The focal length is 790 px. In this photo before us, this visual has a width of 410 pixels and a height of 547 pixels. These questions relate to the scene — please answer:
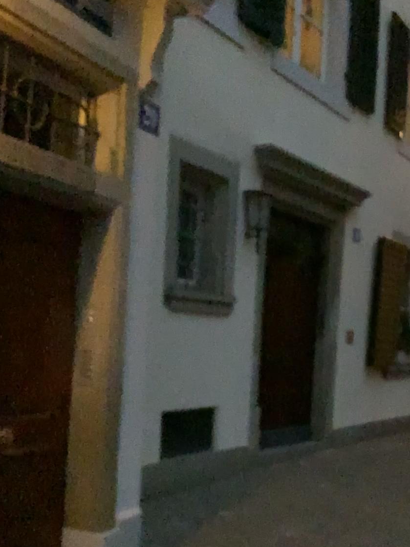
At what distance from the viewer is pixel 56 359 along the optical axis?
381 centimetres

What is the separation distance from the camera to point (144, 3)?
3905mm

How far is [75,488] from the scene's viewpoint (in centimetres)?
377

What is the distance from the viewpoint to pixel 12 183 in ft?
10.7

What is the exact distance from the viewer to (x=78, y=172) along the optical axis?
11.8 feet

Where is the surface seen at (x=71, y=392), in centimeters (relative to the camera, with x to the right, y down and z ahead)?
(-64, 57, 382)

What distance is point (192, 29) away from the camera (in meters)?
4.78

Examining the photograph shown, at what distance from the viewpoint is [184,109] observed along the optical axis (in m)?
5.01

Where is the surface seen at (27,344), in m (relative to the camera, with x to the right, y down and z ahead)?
(-0.79, 0.32, 3.58)

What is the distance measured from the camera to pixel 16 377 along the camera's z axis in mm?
3502

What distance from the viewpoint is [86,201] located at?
3791 millimetres
